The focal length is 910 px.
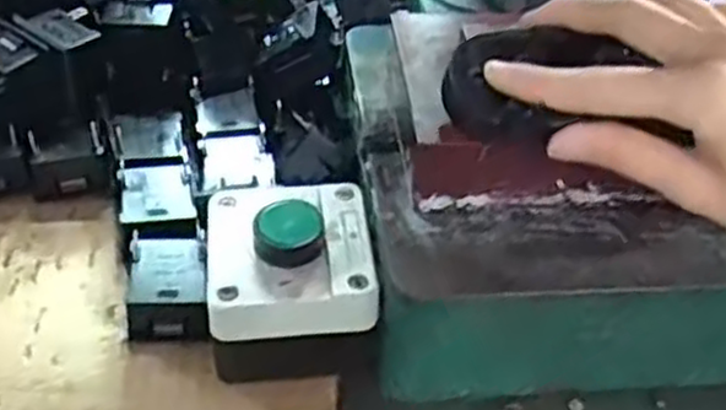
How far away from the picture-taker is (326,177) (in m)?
0.429

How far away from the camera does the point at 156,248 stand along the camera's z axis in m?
0.396

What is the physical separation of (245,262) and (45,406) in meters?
0.100

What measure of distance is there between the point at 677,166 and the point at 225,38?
252 mm

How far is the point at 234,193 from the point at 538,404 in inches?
6.29

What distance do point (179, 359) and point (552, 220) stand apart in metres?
0.168

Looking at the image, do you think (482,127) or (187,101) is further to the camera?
(187,101)

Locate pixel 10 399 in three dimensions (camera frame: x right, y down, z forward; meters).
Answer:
(-0.143, 0.079, 0.367)

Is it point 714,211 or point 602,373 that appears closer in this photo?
point 714,211

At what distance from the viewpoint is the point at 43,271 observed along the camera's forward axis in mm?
415

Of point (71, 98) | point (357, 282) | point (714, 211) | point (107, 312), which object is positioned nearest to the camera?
point (714, 211)

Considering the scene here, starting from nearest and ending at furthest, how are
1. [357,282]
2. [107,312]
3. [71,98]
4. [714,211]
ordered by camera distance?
[714,211], [357,282], [107,312], [71,98]

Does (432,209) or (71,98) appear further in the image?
(71,98)

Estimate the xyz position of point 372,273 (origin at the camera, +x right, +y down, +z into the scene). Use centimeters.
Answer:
(0.4, 2.7, 36.5)

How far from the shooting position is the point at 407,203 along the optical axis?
1.249ft

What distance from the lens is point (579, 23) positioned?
35.6 cm

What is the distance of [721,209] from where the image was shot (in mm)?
326

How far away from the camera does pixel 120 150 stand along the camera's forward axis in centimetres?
44.0

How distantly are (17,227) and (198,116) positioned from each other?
10.5 centimetres

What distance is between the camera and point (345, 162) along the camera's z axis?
431mm

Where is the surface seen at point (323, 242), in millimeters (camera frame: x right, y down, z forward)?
(-16, 15, 373)

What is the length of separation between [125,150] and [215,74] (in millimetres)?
70

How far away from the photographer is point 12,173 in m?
0.437
